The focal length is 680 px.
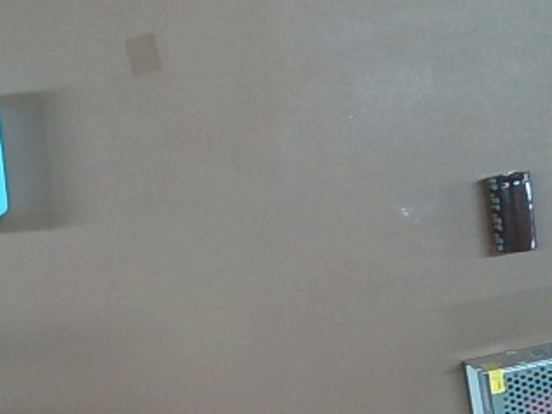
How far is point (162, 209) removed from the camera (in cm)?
54.8

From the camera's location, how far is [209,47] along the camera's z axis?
0.55 m

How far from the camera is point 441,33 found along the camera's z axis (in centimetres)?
56.8

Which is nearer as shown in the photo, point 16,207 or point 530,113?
point 16,207

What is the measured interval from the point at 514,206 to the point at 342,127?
147mm

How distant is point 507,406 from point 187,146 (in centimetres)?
32.6

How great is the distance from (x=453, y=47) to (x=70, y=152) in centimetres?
31.6

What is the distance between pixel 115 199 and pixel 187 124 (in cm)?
8.4

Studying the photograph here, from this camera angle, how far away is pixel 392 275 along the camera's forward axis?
570mm

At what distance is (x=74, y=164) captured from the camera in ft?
1.77

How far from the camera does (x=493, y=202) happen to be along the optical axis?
22.26 inches

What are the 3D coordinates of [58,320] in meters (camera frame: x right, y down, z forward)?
(-0.182, 0.095, 0.541)

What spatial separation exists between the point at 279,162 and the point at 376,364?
18.7 centimetres

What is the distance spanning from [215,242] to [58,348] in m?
0.16

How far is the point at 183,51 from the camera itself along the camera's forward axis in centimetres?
54.6

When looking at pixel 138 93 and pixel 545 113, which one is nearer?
pixel 138 93

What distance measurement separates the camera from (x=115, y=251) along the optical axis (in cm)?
54.5

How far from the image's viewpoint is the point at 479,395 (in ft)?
1.84

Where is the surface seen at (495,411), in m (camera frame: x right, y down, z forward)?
(0.171, 0.162, 0.543)

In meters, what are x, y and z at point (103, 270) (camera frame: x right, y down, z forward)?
(-0.143, 0.052, 0.544)

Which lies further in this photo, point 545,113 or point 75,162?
point 545,113
